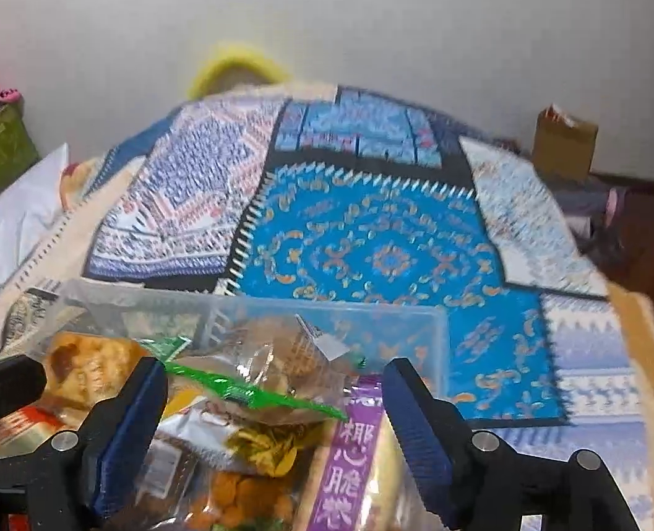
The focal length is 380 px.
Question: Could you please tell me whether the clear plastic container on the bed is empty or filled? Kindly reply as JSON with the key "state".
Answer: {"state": "filled"}

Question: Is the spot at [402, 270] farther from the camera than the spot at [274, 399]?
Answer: Yes

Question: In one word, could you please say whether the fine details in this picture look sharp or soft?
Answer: Soft

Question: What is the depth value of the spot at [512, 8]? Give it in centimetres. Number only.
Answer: 93.1

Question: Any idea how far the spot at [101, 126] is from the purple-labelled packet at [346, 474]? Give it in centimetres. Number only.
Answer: 157.5

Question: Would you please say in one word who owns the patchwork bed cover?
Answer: Unknown

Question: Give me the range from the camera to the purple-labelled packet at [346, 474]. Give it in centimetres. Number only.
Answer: 15.9

